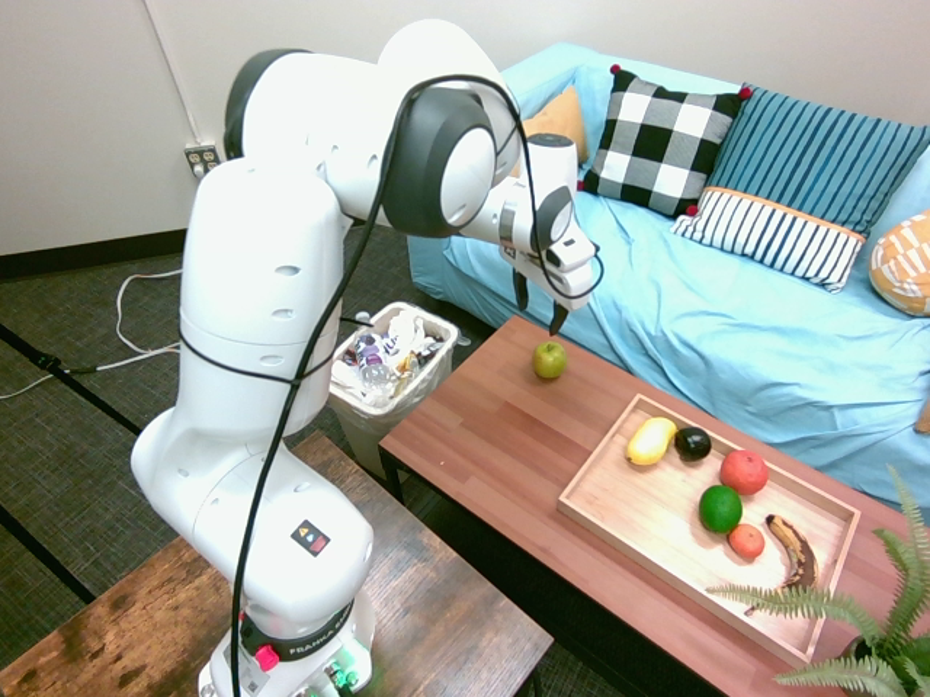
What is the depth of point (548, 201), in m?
0.77
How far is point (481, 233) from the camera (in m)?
0.82
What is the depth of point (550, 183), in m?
0.78
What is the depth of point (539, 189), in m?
0.77
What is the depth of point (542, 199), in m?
0.77
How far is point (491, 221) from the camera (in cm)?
79.3
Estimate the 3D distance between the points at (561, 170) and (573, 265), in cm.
14.5
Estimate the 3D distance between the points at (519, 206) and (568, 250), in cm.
14.1
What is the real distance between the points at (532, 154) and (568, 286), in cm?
21.1
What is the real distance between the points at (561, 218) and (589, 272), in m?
0.13
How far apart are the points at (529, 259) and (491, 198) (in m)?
0.20
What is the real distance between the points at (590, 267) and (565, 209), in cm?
13.2
